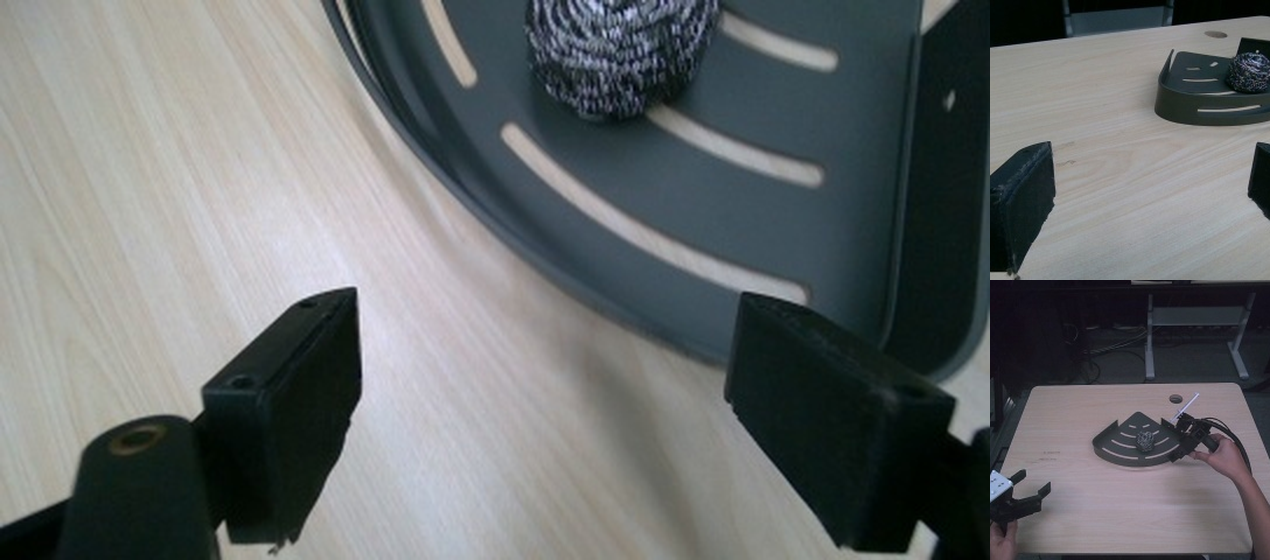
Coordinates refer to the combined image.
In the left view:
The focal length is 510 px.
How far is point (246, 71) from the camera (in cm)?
21.0
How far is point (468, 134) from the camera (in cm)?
18.9
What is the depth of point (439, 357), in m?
0.181
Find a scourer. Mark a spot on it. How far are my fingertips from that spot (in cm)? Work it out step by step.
Where the fingertips would meet: pixel (534, 309), depth ≈ 11.2 cm
Scourer: pixel (620, 45), depth ≈ 14.6 cm
Ahead = object depth - fingertip depth = 14.6 - 11.2 = 3.4 cm
Right of the fingertips ≈ 2.7 cm
Down from the fingertips ≈ -7.4 cm
Total distance = √(ahead² + right² + down²) = √(3.4² + 2.7² + (-7.4)²) = 8.6 cm
